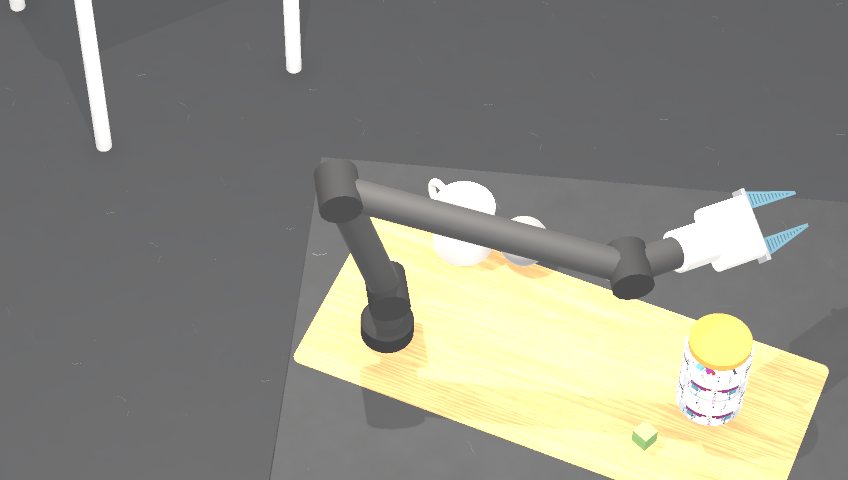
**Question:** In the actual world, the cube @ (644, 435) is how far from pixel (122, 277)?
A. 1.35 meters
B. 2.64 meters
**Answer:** A.

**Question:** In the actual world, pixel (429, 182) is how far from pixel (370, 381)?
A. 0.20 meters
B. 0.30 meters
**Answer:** B.

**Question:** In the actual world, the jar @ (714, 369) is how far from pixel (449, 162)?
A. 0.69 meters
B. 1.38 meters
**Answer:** B.

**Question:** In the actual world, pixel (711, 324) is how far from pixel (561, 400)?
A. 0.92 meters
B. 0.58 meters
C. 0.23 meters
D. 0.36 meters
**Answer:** C.

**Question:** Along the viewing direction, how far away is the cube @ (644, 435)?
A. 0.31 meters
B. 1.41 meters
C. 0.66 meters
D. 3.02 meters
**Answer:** D.

